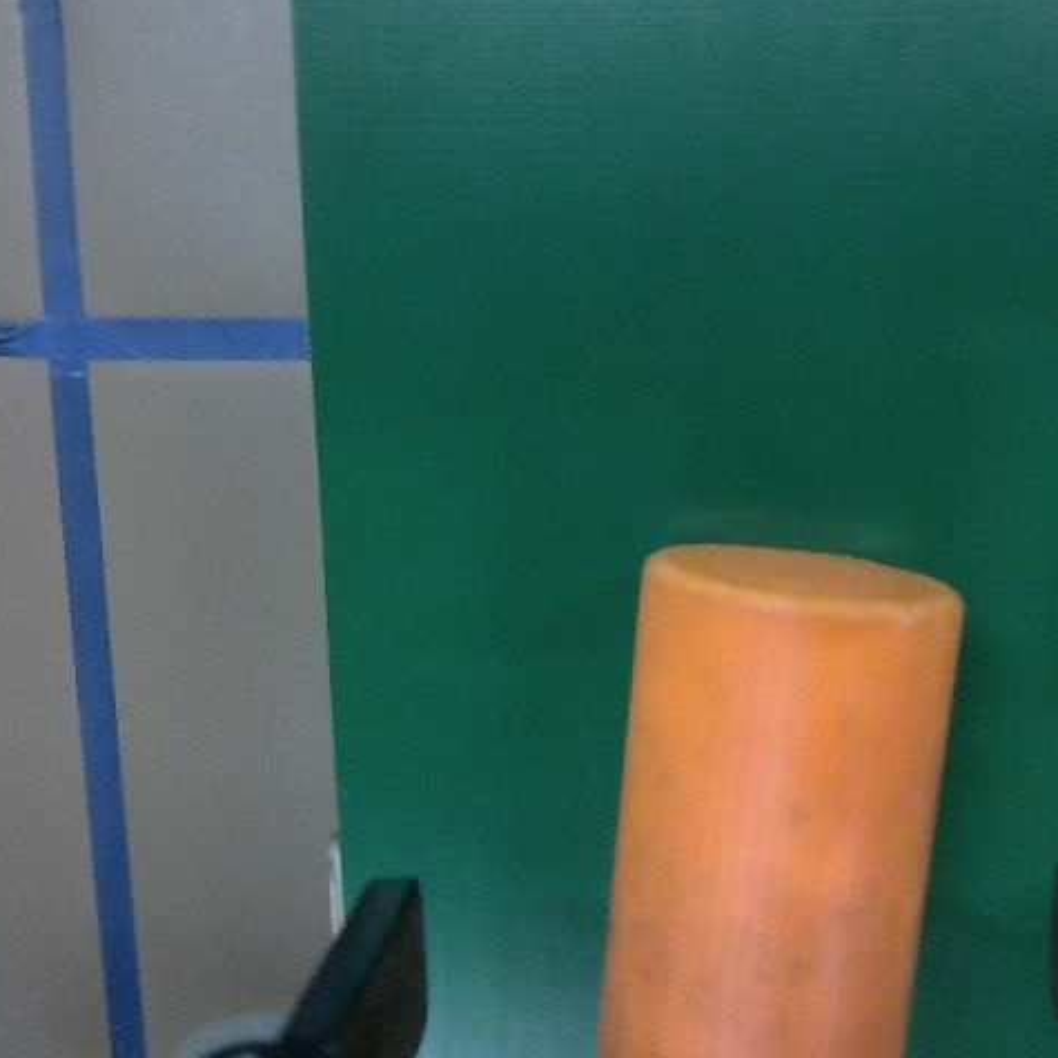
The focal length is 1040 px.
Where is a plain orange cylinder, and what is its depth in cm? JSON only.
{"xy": [791, 684], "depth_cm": 13.5}
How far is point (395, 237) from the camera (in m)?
0.165
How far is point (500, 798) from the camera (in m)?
0.176
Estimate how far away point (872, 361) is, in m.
0.162
